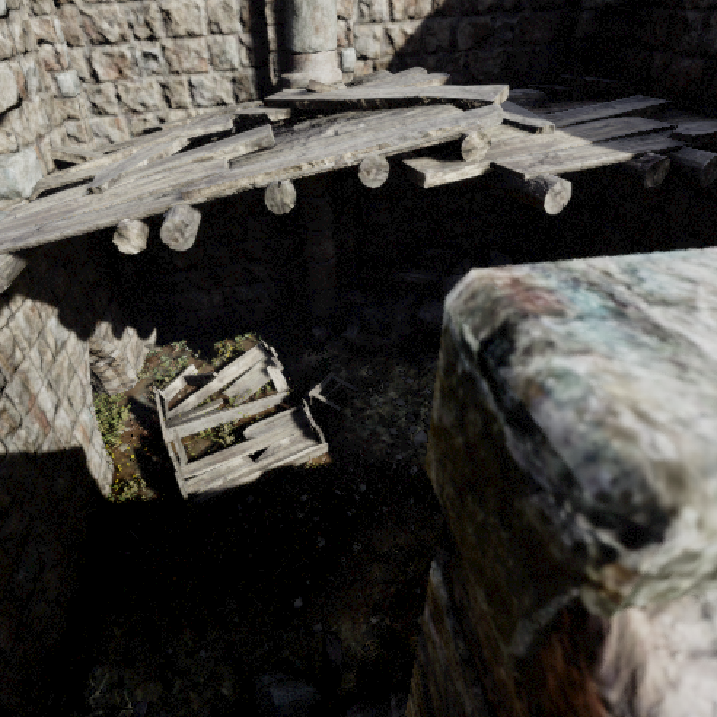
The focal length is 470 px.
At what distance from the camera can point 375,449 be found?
7.58 metres

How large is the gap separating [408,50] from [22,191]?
241 inches

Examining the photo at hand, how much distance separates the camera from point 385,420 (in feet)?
26.2

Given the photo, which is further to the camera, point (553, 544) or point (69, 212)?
point (69, 212)

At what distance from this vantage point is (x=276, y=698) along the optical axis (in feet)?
16.1

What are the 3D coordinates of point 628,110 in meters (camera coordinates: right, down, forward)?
(3.16, -2.92, 5.53)

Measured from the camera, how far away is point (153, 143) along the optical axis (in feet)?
20.1

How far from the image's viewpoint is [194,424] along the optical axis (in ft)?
25.9

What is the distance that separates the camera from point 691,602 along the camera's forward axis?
0.99 feet

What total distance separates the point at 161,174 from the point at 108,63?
12.0 ft

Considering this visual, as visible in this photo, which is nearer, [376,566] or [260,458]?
[376,566]

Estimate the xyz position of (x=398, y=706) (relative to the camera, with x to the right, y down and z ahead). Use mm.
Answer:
(417, 3674, 5018)

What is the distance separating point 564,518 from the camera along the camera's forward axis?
0.30 meters

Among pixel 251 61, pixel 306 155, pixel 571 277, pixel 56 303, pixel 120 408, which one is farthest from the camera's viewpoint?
pixel 120 408

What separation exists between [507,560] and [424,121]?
16.4 ft

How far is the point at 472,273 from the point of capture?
439 millimetres

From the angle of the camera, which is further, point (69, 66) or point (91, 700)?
point (69, 66)

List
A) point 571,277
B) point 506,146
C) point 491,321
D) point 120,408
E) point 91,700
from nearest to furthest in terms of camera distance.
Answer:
point 491,321 < point 571,277 < point 506,146 < point 91,700 < point 120,408

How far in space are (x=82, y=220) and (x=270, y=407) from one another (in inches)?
184

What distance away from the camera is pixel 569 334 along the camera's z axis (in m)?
0.35

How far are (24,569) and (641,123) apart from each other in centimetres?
844

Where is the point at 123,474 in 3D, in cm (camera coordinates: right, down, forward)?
(-389, 191, 760)

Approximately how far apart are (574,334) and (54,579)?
7034mm
